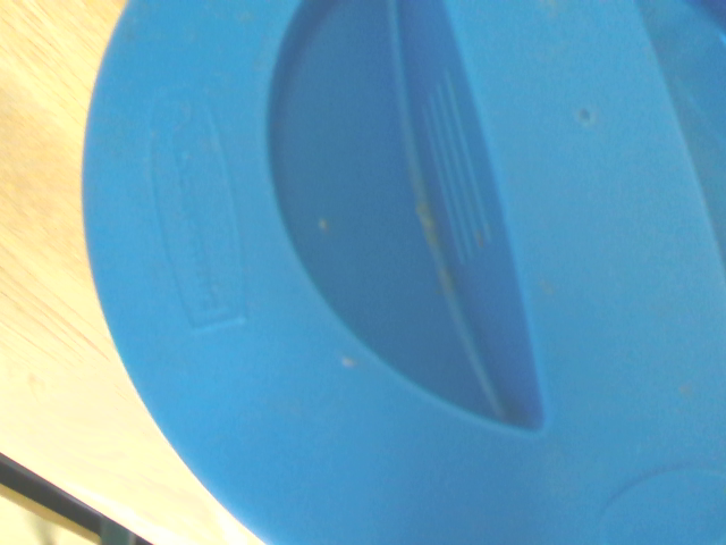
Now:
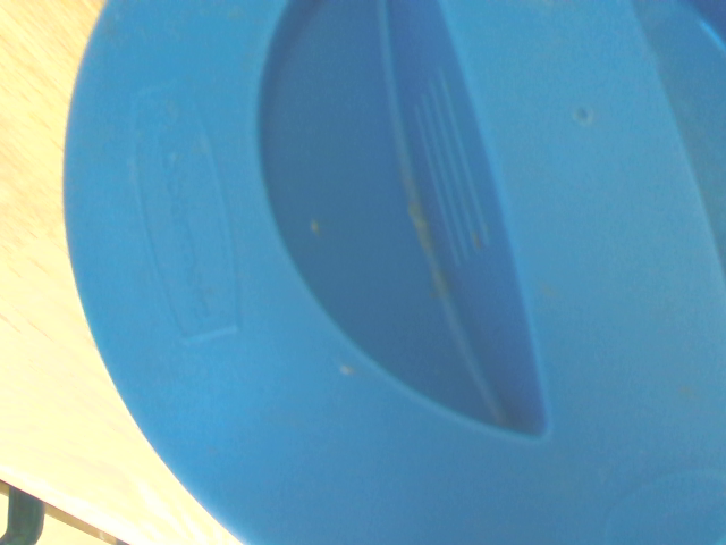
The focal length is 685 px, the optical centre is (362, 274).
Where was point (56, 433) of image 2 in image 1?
[143, 462]
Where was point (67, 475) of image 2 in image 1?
[155, 507]
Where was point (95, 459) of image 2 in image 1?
[180, 490]
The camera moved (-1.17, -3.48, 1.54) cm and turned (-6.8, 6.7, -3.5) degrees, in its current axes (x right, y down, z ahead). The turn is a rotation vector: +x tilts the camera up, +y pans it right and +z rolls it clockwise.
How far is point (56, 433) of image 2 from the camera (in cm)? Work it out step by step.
Match in image 1: (143, 462)
Lens distortion: small
Without the rotation = (143, 462) rotated by (6.8, -6.7, 3.5) degrees = (48, 367)
Parallax in y = 367 − 433 = -66 px
Pixels from centre = 367 − 274 = 93 px
Depth = (focal length × move down − pixels from centre × move ahead) ÷ parallax = (685 × (-3.48) − 93 × 1.54) ÷ (-66) = (-2383.8 − 143.22) ÷ (-66) = -2527.02 ÷ (-66) = 38.3 cm
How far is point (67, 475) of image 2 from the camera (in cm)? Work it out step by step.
Match in image 1: (155, 507)
Lens distortion: small
Without the rotation = (155, 507) rotated by (6.8, -6.7, 3.5) degrees = (60, 412)
Parallax in y = 412 − 475 = -63 px
Pixels from centre = 412 − 274 = 138 px
Depth = (focal length × move down − pixels from centre × move ahead) ÷ parallax = (685 × (-3.48) − 138 × 1.54) ÷ (-63) = (-2383.8 − 212.52) ÷ (-63) = -2596.32 ÷ (-63) = 41.2 cm
